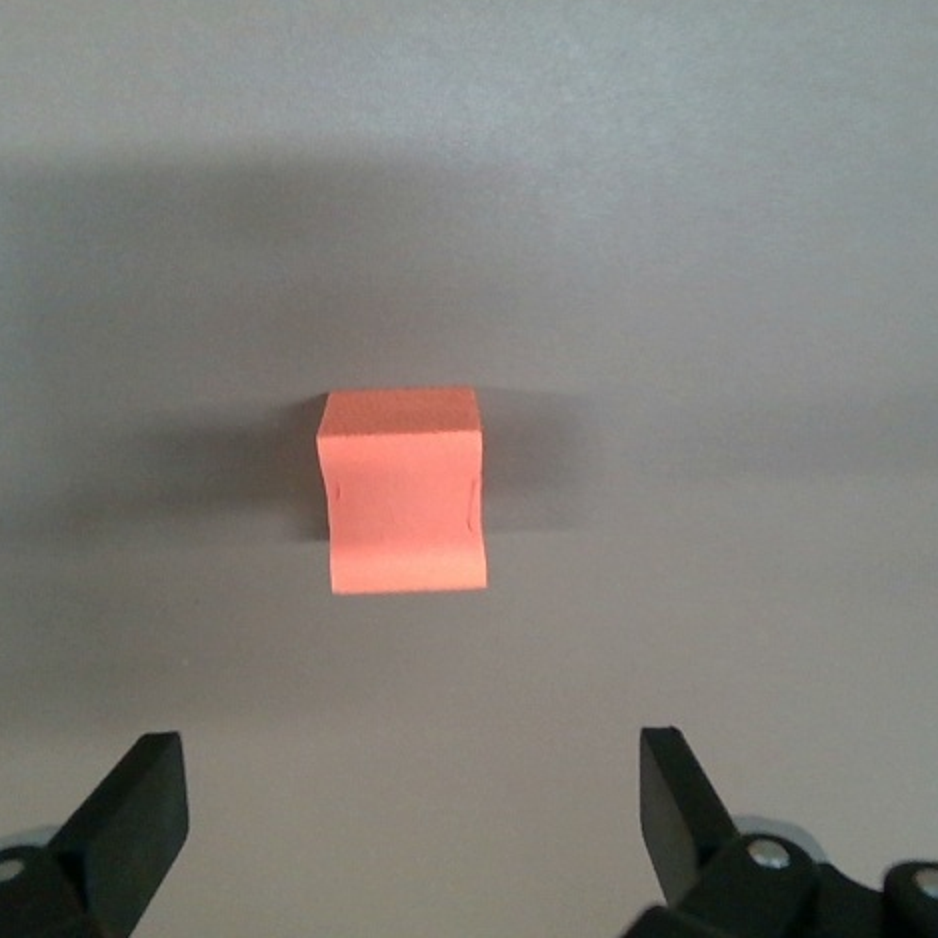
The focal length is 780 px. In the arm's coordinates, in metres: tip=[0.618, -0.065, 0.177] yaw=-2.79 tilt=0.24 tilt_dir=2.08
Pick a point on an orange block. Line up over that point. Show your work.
Orange block: at (401, 453)
Going straight down, the gripper lands at: (417, 501)
Error right in the picture ≈ -0.005 m
Error up in the picture ≈ 0.018 m
Picture right, in the arm's axes = (cos(yaw), sin(yaw)) = (cos(-2.79), sin(-2.79)) = (-0.939, -0.344)
Picture up, in the arm's axes = (-sin(yaw), cos(yaw)) = (0.344, -0.939)
Move = error right × picture right + error up × picture up = -0.005 × (-0.939, -0.344) + 0.018 × (0.344, -0.939) = (0.011, -0.015) m
Goal = tip + move = (0.618, -0.065) + (0.011, -0.015) = (0.629, -0.080) m
Distance to move = √(0.011² + (-0.015)²) = 0.019 m
Already lined up (within 0.02 m)? 0.019 < 0.02, so yes
